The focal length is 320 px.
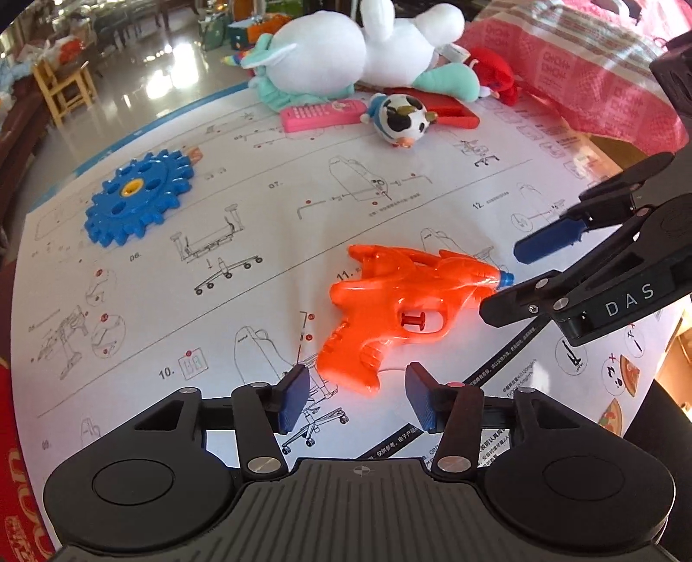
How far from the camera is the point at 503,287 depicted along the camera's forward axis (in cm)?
20.2

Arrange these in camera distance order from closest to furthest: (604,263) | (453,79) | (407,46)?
(604,263), (407,46), (453,79)

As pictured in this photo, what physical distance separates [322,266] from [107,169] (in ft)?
1.009

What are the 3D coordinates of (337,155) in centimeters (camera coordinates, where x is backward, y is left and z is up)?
(-27.8, 2.1, 12.7)

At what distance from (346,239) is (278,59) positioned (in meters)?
0.200

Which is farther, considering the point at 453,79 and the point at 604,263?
the point at 453,79

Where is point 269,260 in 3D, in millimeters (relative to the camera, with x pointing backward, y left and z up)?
(-216, 62, 23)

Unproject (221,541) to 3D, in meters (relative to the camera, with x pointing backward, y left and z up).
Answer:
(-0.036, 0.021, -0.038)

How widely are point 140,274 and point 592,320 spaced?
276 mm

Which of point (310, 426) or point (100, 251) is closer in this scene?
point (310, 426)

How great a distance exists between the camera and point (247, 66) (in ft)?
0.763

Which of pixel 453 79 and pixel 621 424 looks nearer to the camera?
pixel 621 424

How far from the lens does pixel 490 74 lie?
31.9 centimetres

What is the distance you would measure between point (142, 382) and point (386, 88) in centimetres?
39.3

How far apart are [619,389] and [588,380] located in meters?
0.036

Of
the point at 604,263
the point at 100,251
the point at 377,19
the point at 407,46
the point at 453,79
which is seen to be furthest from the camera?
the point at 453,79

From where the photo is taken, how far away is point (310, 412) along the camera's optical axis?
0.167 meters

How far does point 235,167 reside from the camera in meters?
0.267

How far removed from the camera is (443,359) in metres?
0.186

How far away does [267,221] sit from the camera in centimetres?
23.3

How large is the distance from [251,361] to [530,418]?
15.2 cm

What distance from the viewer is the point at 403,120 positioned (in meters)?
0.252

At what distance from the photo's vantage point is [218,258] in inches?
8.46
